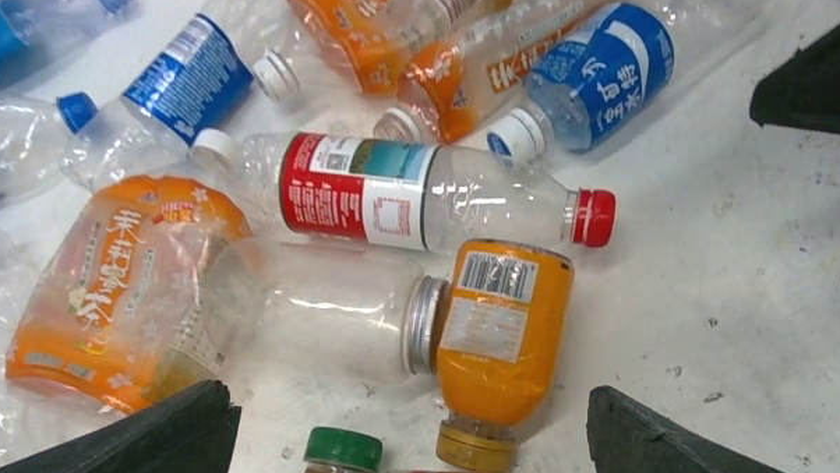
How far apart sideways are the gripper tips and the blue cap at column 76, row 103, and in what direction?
10 inches left.

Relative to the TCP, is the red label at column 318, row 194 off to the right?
No.

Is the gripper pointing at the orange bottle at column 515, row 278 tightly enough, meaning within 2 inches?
No.

